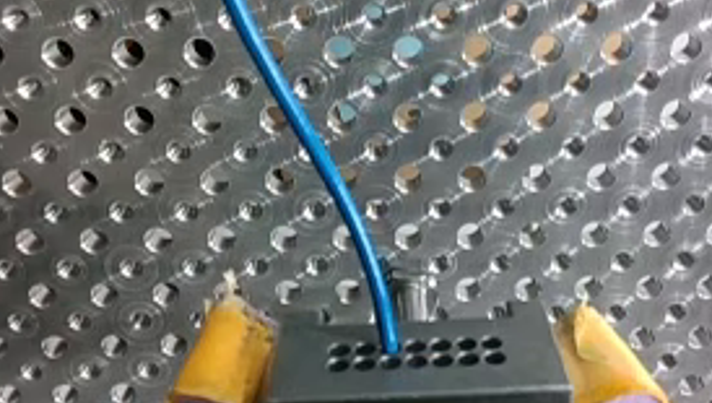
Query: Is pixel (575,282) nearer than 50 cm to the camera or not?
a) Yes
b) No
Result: a
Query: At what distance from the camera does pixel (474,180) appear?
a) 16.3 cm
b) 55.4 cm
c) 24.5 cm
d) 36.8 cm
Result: c
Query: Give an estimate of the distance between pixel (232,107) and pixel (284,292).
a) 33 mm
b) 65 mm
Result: b
